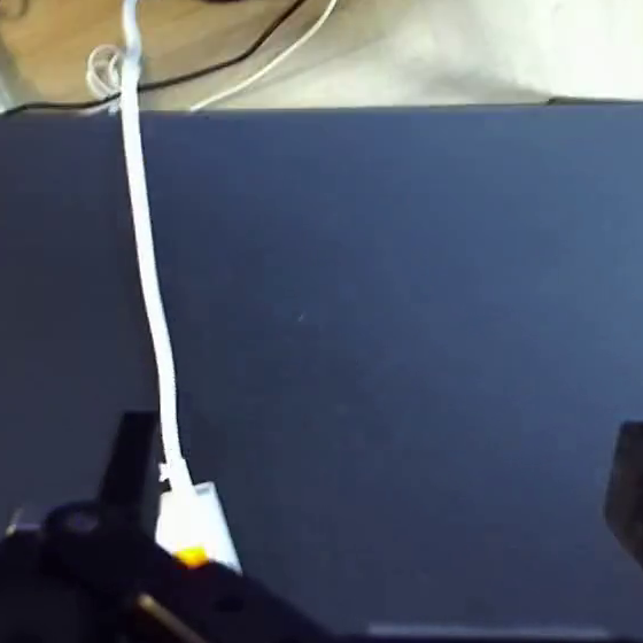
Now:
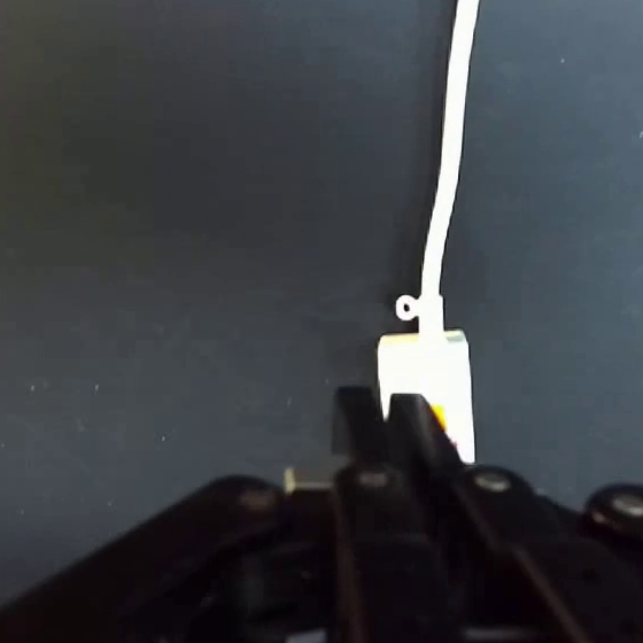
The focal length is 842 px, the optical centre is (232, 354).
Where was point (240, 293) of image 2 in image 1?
[26, 481]
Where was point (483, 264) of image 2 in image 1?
[212, 428]
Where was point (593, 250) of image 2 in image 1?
[290, 405]
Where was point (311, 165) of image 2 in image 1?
[61, 373]
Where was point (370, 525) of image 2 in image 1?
on the gripper
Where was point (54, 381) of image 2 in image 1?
out of view
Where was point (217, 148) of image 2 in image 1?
out of view
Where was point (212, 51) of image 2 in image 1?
out of view
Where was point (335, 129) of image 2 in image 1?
[74, 343]
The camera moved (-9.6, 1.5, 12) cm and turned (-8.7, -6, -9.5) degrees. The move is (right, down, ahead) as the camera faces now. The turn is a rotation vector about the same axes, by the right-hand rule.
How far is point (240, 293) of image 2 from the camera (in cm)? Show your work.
Match in image 1: (26, 481)
Lens distortion: small
With the camera's turn undone = (26, 481) rotated by (8.7, 6, 9.5) degrees = (111, 324)
Shift in x = 111 - 240 = -129 px
Pixels from centre = 111 - 232 = -121 px
Depth = (focal length × move right - pixels from centre × move ahead) / shift = (842 × (-9.6) - (-121) × 12) / (-129) = (-8083.2 - (-1452)) / (-129) = -6631.2 / (-129) = 51.4 cm
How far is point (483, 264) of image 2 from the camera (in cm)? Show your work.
Match in image 1: (212, 428)
Lens distortion: small
With the camera's turn undone = (212, 428) rotated by (8.7, 6, 9.5) degrees = (299, 303)
Shift in x = 299 - 483 = -184 px
Pixels from centre = 299 - 232 = 67 px
Depth = (focal length × move right - pixels from centre × move ahead) / shift = (842 × (-9.6) - 67 × 12) / (-184) = (-8083.2 - 804) / (-184) = -8887.2 / (-184) = 48.3 cm
